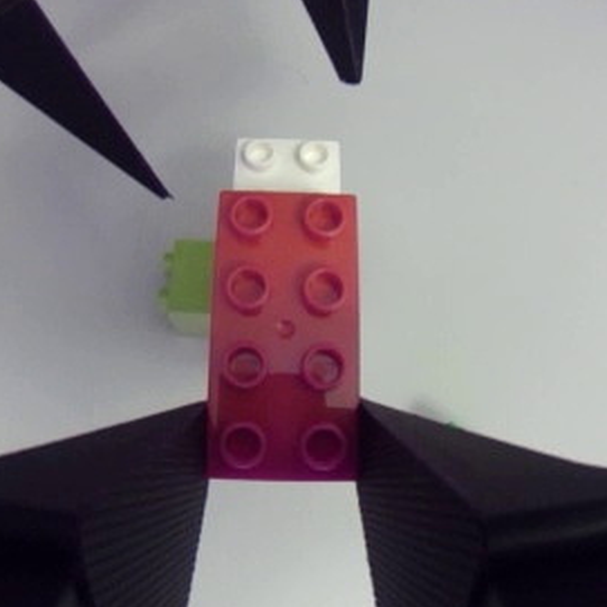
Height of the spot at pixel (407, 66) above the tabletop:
0.0 cm
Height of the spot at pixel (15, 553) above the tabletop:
16.8 cm
